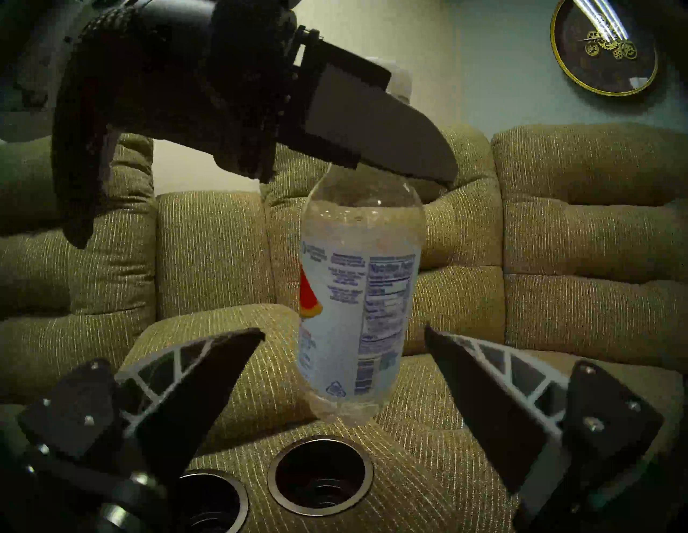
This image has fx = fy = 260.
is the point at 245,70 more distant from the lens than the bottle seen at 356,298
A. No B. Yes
A.
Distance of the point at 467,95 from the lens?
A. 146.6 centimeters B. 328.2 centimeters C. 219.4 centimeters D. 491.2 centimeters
A.
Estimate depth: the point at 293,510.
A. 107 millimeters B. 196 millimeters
B.
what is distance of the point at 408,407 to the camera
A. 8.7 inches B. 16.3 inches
B.
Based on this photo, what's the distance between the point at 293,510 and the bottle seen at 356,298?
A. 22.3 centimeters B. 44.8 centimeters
A.
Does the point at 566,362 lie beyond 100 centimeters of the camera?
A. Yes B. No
B.
